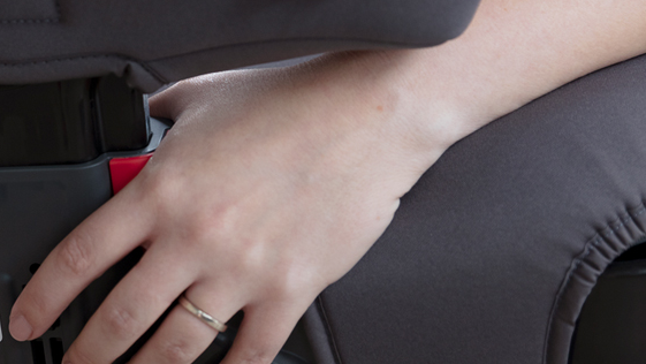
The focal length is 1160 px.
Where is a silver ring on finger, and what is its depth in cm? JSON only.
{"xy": [203, 315], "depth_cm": 41.3}
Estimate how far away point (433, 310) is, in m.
0.411
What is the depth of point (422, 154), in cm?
41.8
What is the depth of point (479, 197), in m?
0.408
